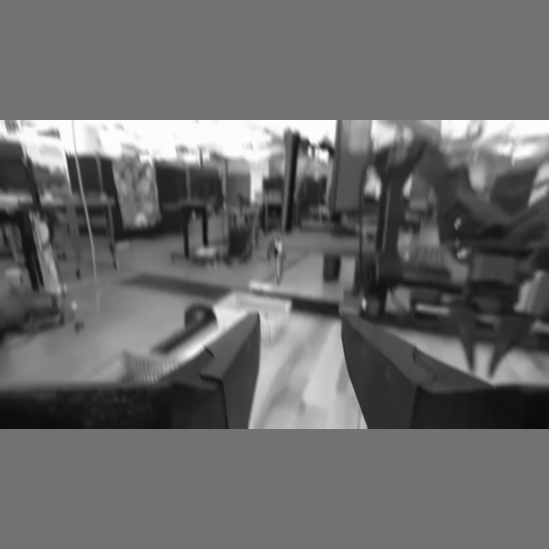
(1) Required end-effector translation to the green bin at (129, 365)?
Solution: 24.3 cm left, 22.3 cm down, 26.2 cm forward
